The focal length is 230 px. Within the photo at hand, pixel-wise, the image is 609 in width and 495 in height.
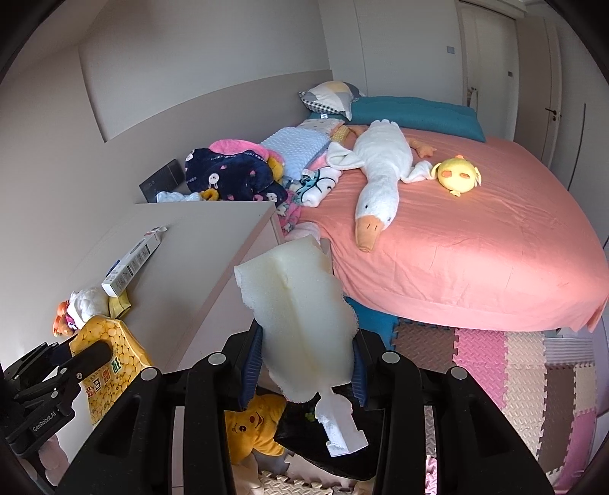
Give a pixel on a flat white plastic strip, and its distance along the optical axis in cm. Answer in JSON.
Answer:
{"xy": [337, 427], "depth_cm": 8.3}

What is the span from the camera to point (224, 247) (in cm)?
32.3

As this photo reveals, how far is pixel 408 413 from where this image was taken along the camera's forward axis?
0.050 meters

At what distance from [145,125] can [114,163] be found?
0.532 ft

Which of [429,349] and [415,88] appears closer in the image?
[429,349]

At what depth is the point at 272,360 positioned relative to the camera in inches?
3.95

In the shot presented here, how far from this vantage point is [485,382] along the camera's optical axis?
0.647 metres

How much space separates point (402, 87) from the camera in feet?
6.469

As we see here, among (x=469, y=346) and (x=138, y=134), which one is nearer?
(x=138, y=134)

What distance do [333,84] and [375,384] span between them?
206.8 centimetres

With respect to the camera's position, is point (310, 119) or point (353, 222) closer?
point (353, 222)

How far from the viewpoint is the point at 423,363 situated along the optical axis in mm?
796

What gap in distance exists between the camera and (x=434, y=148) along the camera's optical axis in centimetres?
104.8

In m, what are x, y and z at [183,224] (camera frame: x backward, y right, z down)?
(-0.394, -0.227, -0.060)

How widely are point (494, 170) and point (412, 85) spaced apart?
1.778 metres

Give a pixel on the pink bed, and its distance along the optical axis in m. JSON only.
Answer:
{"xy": [476, 248], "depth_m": 0.614}

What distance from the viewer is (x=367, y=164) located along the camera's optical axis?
869mm

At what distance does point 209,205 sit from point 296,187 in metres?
0.451

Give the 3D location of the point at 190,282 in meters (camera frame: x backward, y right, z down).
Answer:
(-0.285, -0.153, 0.035)
